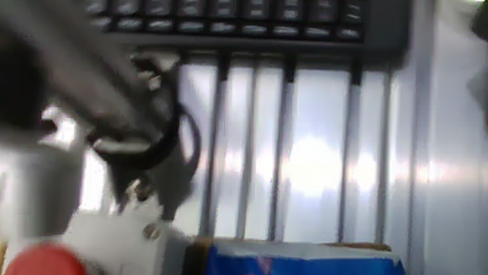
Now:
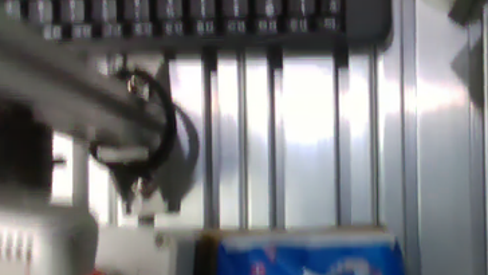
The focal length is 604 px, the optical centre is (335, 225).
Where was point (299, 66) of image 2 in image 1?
[313, 80]
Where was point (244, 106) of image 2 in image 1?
[253, 119]
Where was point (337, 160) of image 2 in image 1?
[343, 185]
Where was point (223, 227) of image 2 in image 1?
[217, 237]
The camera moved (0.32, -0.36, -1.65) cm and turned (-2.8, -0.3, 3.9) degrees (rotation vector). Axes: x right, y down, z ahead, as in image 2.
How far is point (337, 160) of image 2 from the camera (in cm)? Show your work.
Same point in image 1: (343, 185)
Lens distortion: small
With the camera's turn undone = (343, 185) rotated by (2.8, 0.3, -3.9) degrees = (342, 155)
Parallax in x = 342 - 337 = 5 px, too small to triangulate
Estimated depth ~ 37.3 cm
